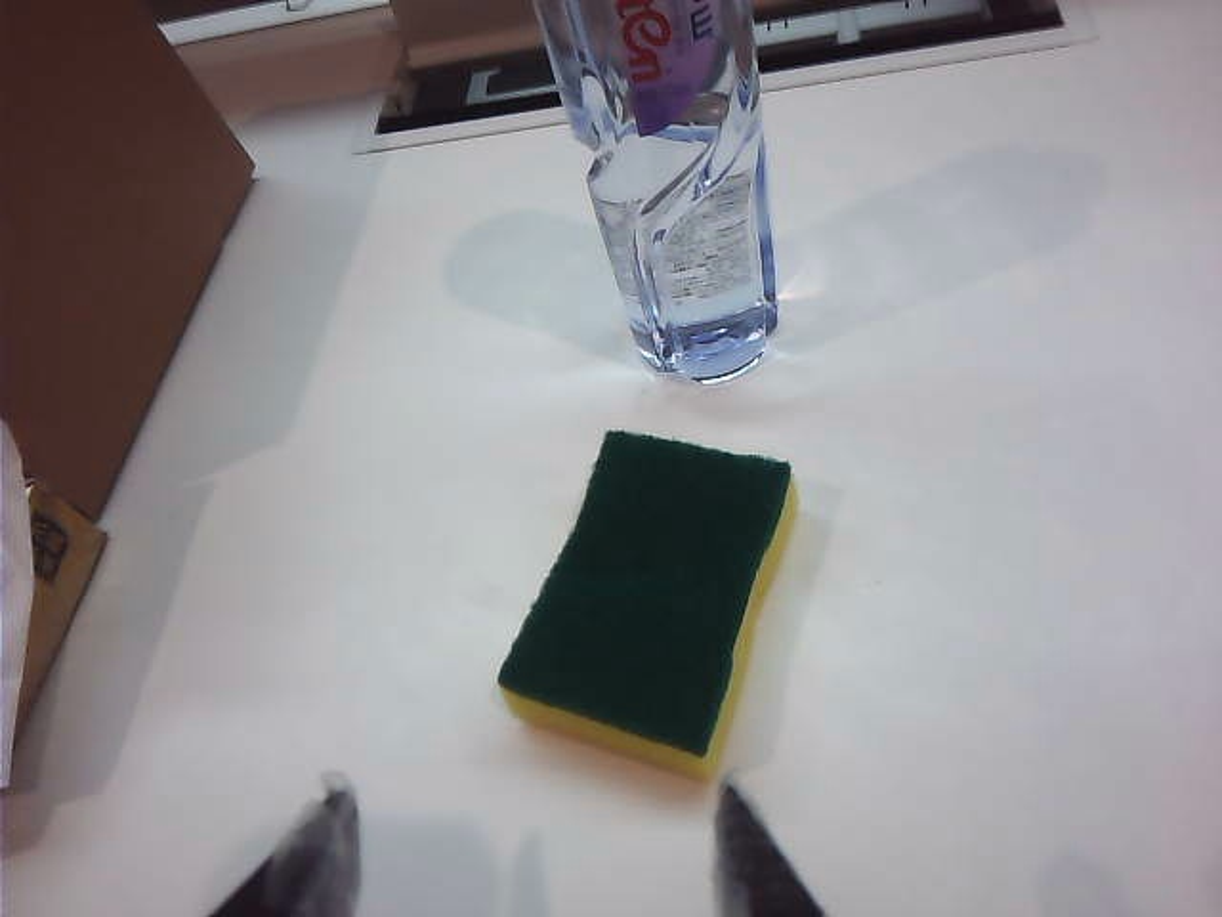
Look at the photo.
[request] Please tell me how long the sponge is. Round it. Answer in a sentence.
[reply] It comes to about 10 centimetres.
